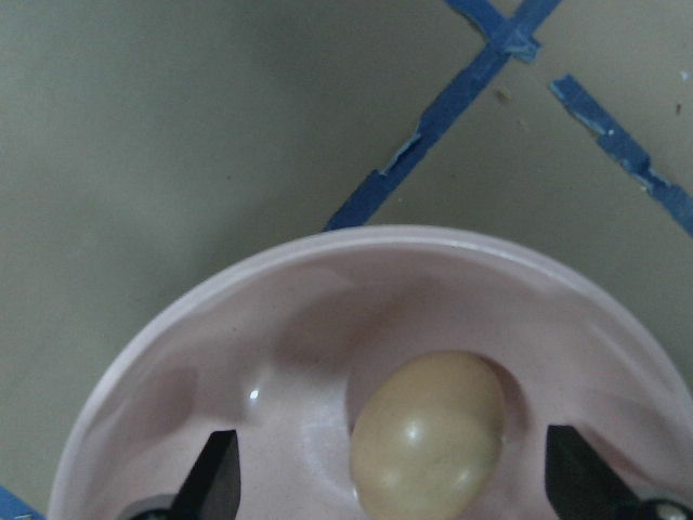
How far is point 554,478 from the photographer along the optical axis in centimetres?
13.9

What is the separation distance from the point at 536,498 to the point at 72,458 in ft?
0.459

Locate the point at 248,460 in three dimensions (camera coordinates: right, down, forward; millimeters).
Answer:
(-35, 69, 170)

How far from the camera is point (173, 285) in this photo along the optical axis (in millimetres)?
171

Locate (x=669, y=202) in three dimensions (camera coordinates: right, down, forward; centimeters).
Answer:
(11.4, -2.0, 17.9)

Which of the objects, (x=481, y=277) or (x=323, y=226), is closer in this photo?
(x=481, y=277)

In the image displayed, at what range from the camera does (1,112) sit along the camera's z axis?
0.530 ft

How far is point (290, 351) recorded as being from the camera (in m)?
0.167

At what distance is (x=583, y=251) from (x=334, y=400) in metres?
0.103

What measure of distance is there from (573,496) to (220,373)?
0.105 meters

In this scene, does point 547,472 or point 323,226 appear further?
point 323,226

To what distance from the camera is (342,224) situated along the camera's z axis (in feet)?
0.565

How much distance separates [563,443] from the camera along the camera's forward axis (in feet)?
0.437

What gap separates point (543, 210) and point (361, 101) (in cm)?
7.4

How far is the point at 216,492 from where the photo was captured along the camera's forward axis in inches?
4.80

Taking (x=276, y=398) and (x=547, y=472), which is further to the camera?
(x=276, y=398)

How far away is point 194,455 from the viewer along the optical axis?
6.18 inches
